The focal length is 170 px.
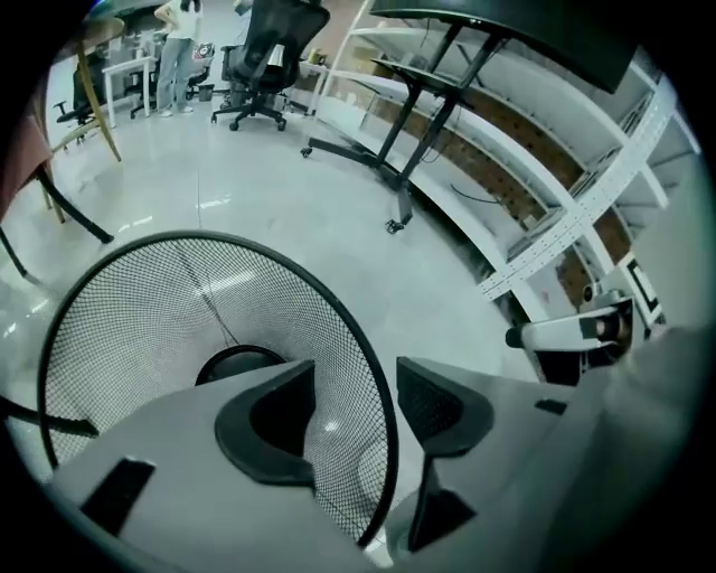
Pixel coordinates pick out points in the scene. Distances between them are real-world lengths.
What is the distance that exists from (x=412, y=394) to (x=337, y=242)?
0.508 meters

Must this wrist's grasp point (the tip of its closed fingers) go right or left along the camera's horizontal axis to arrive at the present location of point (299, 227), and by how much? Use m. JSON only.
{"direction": "left", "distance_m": 0.181}

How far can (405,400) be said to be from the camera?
0.078 meters

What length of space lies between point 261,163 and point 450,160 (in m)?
1.383

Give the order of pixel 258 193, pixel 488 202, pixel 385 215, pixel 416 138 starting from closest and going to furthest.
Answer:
pixel 258 193, pixel 385 215, pixel 488 202, pixel 416 138

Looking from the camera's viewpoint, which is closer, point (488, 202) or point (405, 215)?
point (405, 215)

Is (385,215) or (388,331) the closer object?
(388,331)

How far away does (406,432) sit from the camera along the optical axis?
301mm

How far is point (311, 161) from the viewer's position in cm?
82.2

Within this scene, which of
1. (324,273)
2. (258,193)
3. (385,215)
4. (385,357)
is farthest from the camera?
(385,215)

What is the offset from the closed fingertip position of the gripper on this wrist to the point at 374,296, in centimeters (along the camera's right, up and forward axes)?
(5.0, 1.4, 36.7)

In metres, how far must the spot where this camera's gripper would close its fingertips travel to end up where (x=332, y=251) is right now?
0.431

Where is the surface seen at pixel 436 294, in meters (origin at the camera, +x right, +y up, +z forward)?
(0.310, -0.048, 0.593)

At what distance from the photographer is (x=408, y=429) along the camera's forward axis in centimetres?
30.7

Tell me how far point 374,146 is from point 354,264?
1.020 meters

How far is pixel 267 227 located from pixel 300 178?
0.375m

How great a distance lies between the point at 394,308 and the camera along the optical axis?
1.579 feet

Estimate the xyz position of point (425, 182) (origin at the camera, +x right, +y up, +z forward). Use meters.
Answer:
(0.406, 0.562, 0.833)

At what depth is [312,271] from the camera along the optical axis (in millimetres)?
440

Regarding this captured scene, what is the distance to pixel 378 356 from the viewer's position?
1.261ft

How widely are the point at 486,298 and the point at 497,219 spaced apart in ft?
2.193

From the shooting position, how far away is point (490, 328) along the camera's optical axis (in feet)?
2.087

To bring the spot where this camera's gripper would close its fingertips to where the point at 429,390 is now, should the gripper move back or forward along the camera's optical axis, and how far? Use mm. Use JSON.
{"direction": "back", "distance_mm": 52}

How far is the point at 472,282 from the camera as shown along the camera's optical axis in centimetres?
77.3

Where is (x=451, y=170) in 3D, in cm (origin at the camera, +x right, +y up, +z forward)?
(78.5, 90.0, 110.3)

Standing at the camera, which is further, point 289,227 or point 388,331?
point 289,227

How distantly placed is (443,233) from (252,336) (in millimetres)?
1069
